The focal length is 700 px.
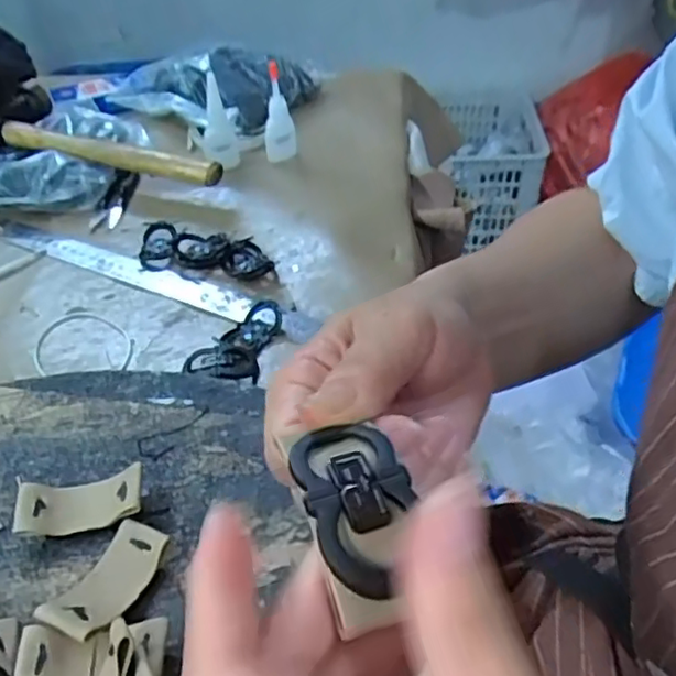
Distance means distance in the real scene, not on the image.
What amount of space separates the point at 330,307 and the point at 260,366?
6.7cm

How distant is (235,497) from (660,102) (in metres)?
0.277

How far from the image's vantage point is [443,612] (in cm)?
13.1

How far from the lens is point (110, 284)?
504mm

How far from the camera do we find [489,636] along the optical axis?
0.130 meters

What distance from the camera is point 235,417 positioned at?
1.292 ft

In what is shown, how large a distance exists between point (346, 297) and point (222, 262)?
0.099m

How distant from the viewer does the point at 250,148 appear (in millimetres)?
648

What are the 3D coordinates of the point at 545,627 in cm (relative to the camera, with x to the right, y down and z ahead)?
(10.4, 14.5, 35.2)

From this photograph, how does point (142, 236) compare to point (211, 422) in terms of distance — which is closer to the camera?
point (211, 422)

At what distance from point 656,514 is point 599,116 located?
130.0cm

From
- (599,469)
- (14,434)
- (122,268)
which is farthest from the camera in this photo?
(599,469)

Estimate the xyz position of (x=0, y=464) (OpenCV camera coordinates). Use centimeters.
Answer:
(-17.8, 6.6, 37.0)

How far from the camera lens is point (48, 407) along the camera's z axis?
0.399 meters

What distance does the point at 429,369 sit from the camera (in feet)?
0.752

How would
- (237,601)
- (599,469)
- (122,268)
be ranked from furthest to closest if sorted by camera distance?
(599,469)
(122,268)
(237,601)

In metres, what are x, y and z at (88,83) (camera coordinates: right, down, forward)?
(-0.236, -0.241, 0.664)

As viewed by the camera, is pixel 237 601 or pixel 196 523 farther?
pixel 196 523

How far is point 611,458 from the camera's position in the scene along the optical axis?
108.7cm

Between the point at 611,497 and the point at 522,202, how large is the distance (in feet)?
2.175

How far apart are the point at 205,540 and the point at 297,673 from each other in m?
0.035

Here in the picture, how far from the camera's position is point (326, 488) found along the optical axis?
0.554 ft

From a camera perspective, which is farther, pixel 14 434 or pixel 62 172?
pixel 62 172
